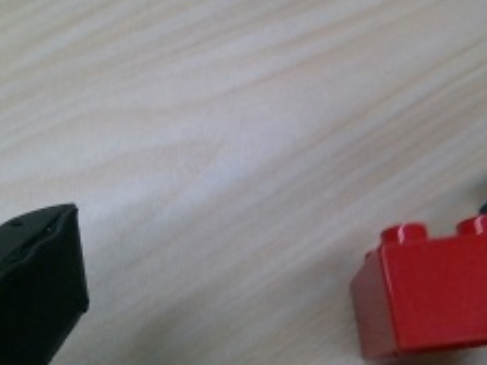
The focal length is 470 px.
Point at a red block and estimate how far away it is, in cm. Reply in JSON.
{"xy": [464, 290], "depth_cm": 8.5}
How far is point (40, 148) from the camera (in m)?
0.13
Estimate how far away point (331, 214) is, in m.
0.12
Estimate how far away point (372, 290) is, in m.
0.08
